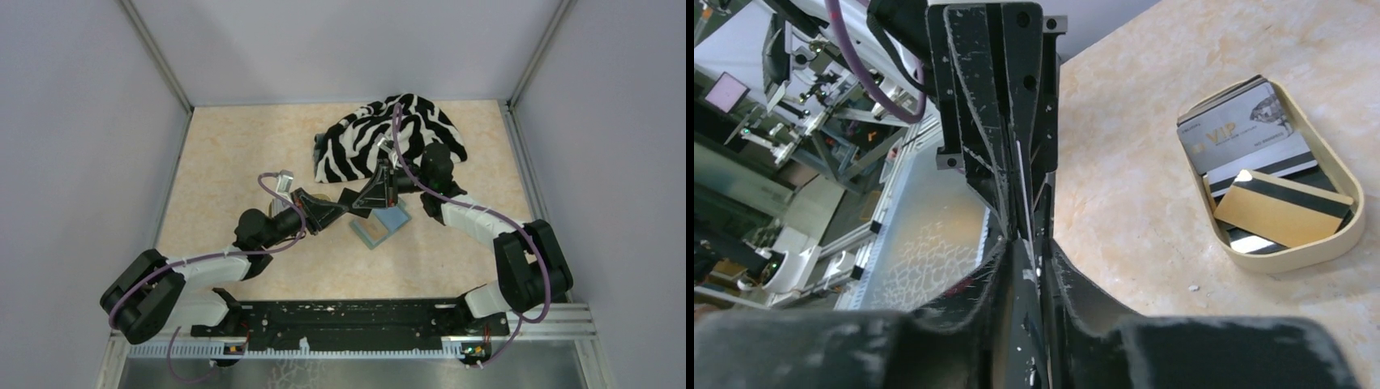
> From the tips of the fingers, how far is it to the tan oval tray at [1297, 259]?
The gap between the jaw tips and the tan oval tray at [1297, 259] is about 223 millimeters.
